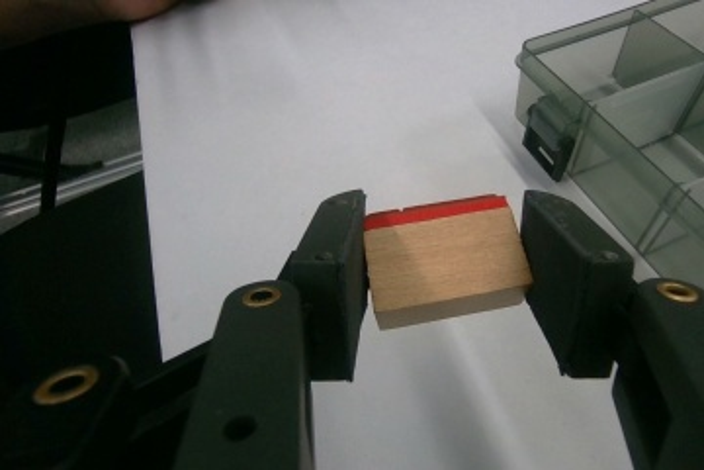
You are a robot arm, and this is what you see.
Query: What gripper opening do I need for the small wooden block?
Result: 3.5 cm.
